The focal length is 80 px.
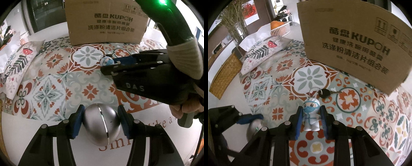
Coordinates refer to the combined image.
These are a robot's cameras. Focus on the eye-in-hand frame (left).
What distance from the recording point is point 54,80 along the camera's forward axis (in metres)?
0.15

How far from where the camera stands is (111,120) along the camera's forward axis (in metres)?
0.09

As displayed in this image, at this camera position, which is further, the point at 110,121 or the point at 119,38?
the point at 119,38

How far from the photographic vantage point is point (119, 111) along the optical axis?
101 millimetres

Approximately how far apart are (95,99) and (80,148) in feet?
0.29

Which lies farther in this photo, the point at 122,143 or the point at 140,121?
the point at 122,143

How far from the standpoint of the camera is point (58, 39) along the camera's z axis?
0.23m

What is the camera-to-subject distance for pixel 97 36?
0.19 meters

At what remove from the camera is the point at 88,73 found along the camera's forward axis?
0.16 m

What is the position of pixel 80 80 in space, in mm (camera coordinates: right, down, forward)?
(-41, -12, 150)

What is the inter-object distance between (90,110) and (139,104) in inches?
3.73

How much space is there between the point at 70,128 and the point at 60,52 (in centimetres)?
20.9

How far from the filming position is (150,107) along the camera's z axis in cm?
13.1

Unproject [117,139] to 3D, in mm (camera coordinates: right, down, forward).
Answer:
(26, 85, 104)

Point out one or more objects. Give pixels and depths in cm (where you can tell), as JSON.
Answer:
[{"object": "white table", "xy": [25, 133]}, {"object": "silver egg", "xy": [101, 123], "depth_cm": 8.4}]

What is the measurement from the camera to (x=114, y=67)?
0.11 m

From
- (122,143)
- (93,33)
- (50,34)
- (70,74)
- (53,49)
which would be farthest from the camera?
(50,34)

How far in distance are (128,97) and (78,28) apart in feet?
0.66
